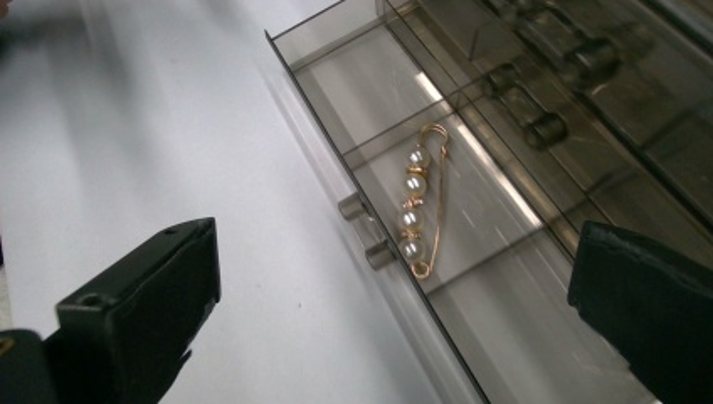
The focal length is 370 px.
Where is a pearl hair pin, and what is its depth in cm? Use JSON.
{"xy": [412, 246], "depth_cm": 16.5}
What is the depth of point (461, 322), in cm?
15.3
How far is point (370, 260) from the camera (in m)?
0.152
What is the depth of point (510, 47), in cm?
12.9
